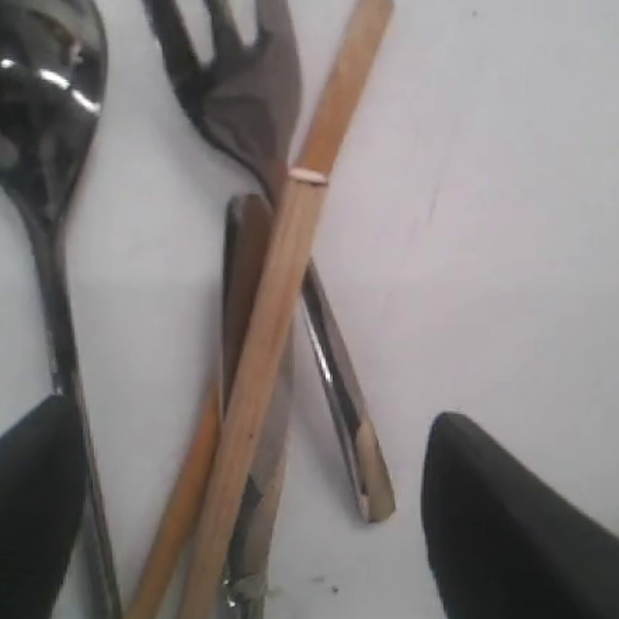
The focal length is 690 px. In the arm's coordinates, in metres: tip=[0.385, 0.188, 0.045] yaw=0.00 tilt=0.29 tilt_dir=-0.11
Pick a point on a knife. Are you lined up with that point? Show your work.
Knife: at (247, 267)
Spot straight below the gripper: (215, 397)
Gap right in the picture ≈ 0.007 m
Gap up in the picture ≈ 0.029 m
Picture right, in the arm's axes = (cos(yaw), sin(yaw)) = (cos(0.00), sin(0.00)) = (1.000, 0.000)
Picture up, in the arm's axes = (-sin(yaw), cos(yaw)) = (0.000, 1.000)
Move = gap right * picture right + gap up * picture up = 0.007 * (1.000, 0.000) + 0.029 * (0.000, 1.000) = (0.007, 0.029) m
Target = tip + move = (0.385, 0.188) + (0.007, 0.029) = (0.392, 0.217) m
Distance to move = sqrt(0.007^2 + 0.029^2) = 0.030 m
Lined up (within 0.02 m)? 0.030 >= 0.02, so no
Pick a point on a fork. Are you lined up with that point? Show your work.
Fork: at (239, 84)
Spot straight below the gripper: (215, 397)
Gap right in the picture ≈ 0.007 m
Gap up in the picture ≈ 0.064 m
Picture right, in the arm's axes = (cos(yaw), sin(yaw)) = (cos(0.00), sin(0.00)) = (1.000, 0.000)
Picture up, in the arm's axes = (-sin(yaw), cos(yaw)) = (0.000, 1.000)
Move = gap right * picture right + gap up * picture up = 0.007 * (1.000, 0.000) + 0.064 * (0.000, 1.000) = (0.007, 0.064) m
Target = tip + move = (0.385, 0.188) + (0.007, 0.064) = (0.392, 0.252) m
Distance to move = sqrt(0.007^2 + 0.064^2) = 0.064 m
Lined up (within 0.02 m)? 0.064 >= 0.02, so no
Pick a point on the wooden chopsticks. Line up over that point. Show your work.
Wooden chopsticks: at (280, 310)
Spot straight below the gripper: (215, 397)
Gap right in the picture ≈ 0.013 m
Gap up in the picture ≈ 0.021 m
Picture right, in the arm's axes = (cos(yaw), sin(yaw)) = (cos(0.00), sin(0.00)) = (1.000, 0.000)
Picture up, in the arm's axes = (-sin(yaw), cos(yaw)) = (0.000, 1.000)
Move = gap right * picture right + gap up * picture up = 0.013 * (1.000, 0.000) + 0.021 * (0.000, 1.000) = (0.013, 0.021) m
Target = tip + move = (0.385, 0.188) + (0.013, 0.021) = (0.398, 0.209) m
Distance to move = sqrt(0.013^2 + 0.021^2) = 0.025 m
Already lined up (within 0.02 m)? 0.025 >= 0.02, so no
